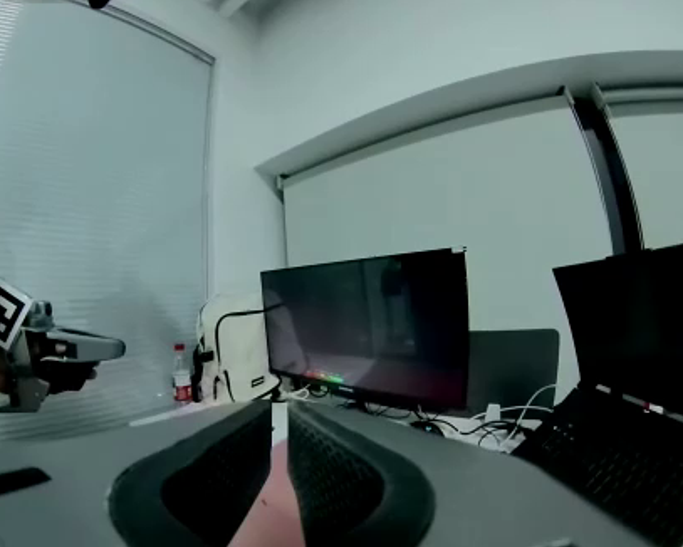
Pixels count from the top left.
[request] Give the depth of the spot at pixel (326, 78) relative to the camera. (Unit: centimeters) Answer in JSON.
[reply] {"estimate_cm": 97.7}
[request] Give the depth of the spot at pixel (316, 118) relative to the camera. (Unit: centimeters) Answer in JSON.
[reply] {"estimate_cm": 99.3}
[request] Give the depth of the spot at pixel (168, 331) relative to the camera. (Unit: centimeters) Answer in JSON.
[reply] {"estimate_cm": 71.9}
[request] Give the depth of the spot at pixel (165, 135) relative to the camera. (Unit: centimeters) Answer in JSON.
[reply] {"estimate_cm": 74.9}
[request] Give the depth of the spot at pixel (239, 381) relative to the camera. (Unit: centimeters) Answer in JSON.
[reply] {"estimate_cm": 70.9}
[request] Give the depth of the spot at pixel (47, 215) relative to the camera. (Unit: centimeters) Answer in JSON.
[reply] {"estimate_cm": 39.6}
